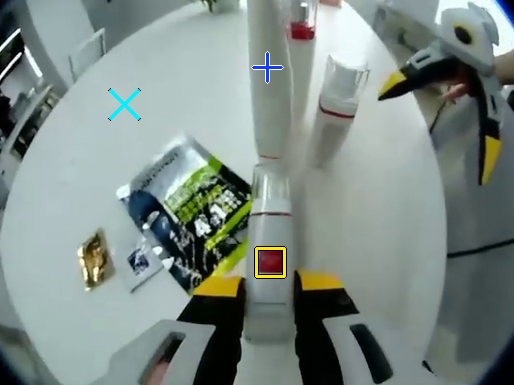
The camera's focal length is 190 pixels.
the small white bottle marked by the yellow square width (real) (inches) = 1.1
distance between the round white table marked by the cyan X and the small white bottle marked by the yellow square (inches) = 15.2
